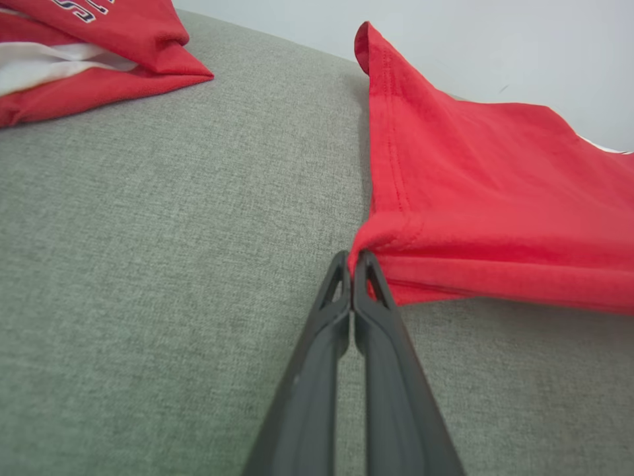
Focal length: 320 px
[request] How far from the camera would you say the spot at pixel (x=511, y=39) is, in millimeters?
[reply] 483 millimeters
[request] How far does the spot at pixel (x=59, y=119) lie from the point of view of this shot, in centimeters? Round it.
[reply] 17 centimeters
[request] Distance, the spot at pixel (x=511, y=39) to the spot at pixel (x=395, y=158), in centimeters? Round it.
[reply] 48 centimeters
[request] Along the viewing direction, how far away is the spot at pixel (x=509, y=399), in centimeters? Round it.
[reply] 12 centimeters
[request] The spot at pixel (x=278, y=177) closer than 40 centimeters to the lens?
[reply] Yes
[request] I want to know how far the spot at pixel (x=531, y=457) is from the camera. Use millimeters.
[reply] 114 millimeters
